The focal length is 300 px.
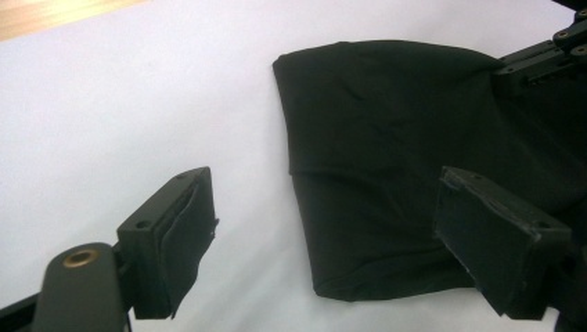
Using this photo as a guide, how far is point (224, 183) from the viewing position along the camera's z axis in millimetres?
182

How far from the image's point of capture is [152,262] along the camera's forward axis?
6.7 centimetres

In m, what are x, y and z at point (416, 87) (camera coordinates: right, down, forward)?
(0.095, -0.061, 0.232)

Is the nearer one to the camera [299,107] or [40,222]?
[40,222]

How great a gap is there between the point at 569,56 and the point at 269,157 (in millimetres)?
222

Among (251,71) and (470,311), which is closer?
(470,311)

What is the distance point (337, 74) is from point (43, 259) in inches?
8.51

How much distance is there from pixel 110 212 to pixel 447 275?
0.615 ft

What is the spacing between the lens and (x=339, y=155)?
0.196m

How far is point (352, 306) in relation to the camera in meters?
0.154

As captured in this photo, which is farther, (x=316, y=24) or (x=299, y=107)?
(x=316, y=24)

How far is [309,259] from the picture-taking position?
16.4cm

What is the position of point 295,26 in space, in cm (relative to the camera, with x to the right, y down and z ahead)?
(0.2, -12.8, 27.6)

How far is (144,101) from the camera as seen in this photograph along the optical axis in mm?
207

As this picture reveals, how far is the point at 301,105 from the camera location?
0.718ft

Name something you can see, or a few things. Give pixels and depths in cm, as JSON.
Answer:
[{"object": "cloth", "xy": [388, 172], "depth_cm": 19.4}]

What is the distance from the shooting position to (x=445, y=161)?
0.672 feet

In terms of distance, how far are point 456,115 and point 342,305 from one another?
0.531 feet
